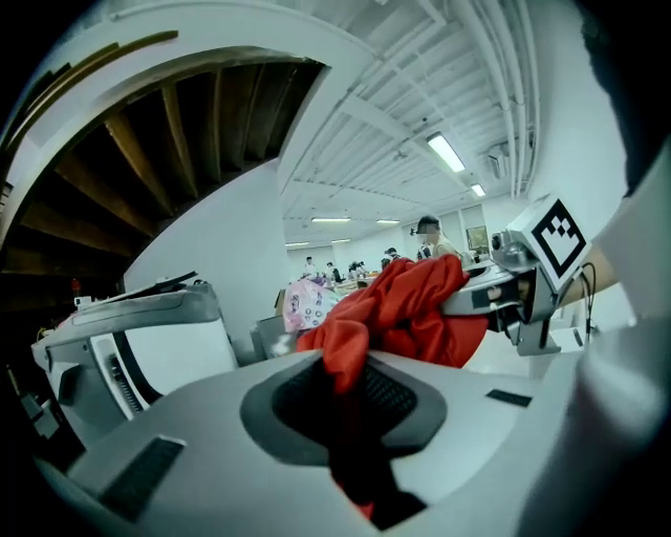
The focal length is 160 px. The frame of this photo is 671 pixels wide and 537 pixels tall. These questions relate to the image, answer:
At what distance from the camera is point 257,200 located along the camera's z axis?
158.1cm

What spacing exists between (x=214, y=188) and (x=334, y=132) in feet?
4.813

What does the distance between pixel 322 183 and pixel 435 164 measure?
77.38 inches

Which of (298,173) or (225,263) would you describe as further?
(298,173)

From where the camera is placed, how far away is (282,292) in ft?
4.093

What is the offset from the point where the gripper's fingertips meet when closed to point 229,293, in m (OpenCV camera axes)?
(-1.061, 0.172, 1.280)

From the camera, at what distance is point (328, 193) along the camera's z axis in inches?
120.32

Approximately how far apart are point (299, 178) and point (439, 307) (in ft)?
9.383

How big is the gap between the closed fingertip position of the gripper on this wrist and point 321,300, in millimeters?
473

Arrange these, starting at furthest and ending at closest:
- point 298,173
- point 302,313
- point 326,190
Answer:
point 326,190 > point 298,173 > point 302,313

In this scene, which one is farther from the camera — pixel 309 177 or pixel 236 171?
pixel 309 177

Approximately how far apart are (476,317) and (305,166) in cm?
261.7

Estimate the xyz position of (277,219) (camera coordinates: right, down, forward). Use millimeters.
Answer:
(-683, -601, 1754)

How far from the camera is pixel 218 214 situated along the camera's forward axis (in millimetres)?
1320

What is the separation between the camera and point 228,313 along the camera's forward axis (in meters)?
1.371

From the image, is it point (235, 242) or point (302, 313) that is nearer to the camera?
point (302, 313)

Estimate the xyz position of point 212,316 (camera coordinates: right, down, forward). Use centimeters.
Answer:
(-39.3, 14.7, 42.1)

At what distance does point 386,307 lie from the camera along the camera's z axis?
0.121 m

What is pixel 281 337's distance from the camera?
50.5 centimetres

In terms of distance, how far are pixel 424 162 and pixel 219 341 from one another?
337.4 cm

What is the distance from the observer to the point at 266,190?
1.650 m

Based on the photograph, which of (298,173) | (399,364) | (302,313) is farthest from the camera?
(298,173)

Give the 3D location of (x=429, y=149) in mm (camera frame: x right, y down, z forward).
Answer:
(1267, -1634, 1627)

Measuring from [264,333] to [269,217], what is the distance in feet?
4.892

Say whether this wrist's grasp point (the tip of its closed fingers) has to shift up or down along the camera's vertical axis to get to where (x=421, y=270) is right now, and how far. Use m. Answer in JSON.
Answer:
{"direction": "up", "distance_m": 0.054}

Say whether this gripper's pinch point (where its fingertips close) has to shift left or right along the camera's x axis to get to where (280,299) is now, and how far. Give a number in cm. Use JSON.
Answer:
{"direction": "left", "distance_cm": 46.0}

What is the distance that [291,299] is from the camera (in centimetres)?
55.4
